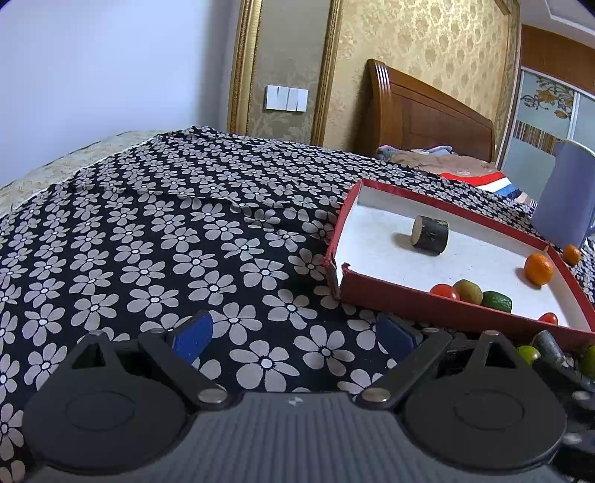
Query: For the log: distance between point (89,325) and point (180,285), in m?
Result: Roughly 0.077 m in a straight line.
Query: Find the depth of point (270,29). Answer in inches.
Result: Point (270,29) sits about 29.3 in away.
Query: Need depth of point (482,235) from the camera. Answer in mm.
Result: 317 mm from the camera.
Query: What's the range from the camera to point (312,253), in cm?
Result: 24.7 cm, roughly.
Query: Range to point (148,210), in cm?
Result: Approximately 28.4 cm.
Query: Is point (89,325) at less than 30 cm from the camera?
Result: yes
